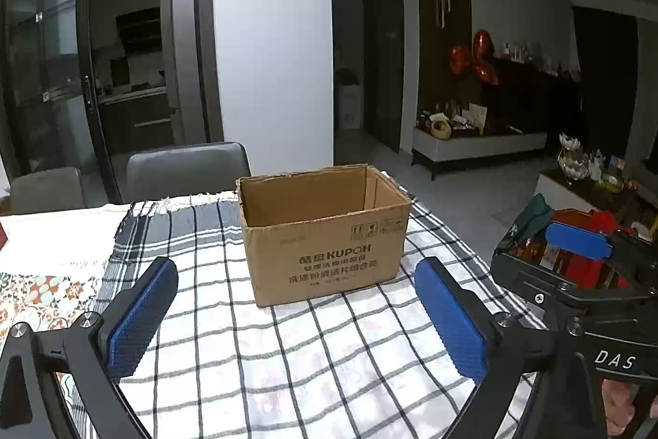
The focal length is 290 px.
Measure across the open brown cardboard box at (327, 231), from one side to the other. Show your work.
Actual span ≈ 20.8 cm
Edges: (320, 169), (335, 293)
Span in the image = √((335 - 320)² + (293 - 169)²) = 125 px
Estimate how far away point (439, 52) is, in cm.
224.8
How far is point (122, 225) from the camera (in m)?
0.612
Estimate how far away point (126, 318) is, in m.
0.072
